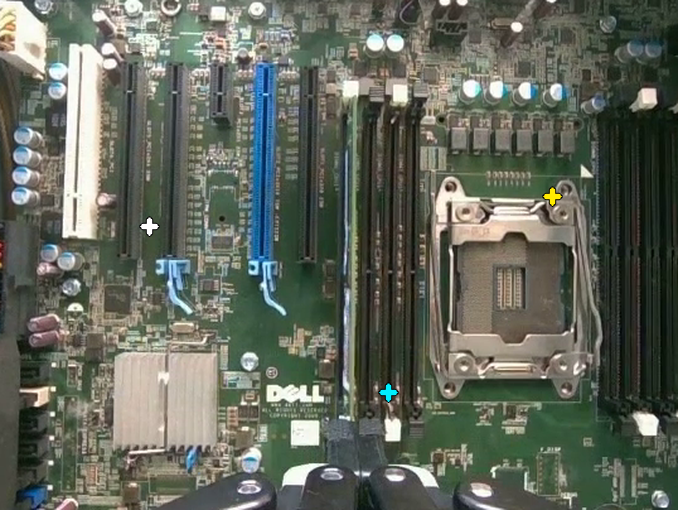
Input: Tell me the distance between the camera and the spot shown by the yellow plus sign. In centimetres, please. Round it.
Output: 24
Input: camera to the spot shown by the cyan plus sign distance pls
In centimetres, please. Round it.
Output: 23
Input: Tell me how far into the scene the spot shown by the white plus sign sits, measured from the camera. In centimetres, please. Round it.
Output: 23
